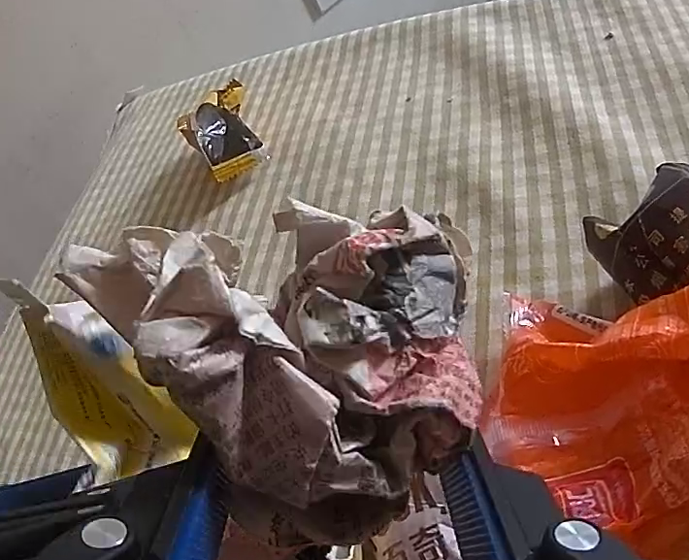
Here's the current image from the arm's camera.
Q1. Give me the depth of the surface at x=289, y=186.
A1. It's about 296 millimeters away.

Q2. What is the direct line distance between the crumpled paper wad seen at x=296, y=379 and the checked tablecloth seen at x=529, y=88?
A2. 222 millimeters or so.

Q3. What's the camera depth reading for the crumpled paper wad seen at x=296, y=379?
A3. The camera is 95 millimeters from the crumpled paper wad seen at x=296, y=379.

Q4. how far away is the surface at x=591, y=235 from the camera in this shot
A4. Maybe 180 millimeters.

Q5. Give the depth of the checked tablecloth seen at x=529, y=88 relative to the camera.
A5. Maybe 265 millimeters.

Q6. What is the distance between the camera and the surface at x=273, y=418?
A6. I'd estimate 96 millimeters.

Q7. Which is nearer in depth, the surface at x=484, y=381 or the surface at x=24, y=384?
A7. The surface at x=484, y=381, I think.

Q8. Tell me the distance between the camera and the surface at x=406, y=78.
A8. The surface at x=406, y=78 sits about 315 millimeters away.

